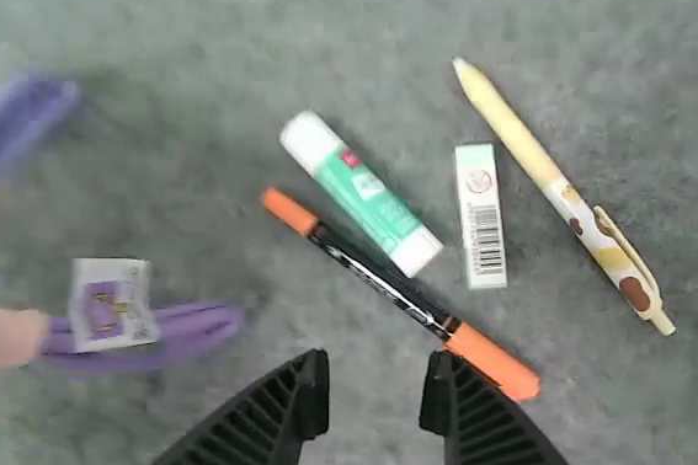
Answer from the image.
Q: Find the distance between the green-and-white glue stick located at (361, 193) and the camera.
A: It's about 22.4 centimeters away.
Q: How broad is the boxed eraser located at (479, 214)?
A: Looks like 1.6 centimeters.
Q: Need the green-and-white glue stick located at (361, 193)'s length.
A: It's 8.2 centimeters long.
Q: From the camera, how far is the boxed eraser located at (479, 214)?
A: Roughly 22.4 centimeters from the viewpoint.
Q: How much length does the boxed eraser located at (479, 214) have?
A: I'd say 6.0 centimeters.
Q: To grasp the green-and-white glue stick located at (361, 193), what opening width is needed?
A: The green-and-white glue stick located at (361, 193): about 1.9 centimeters.
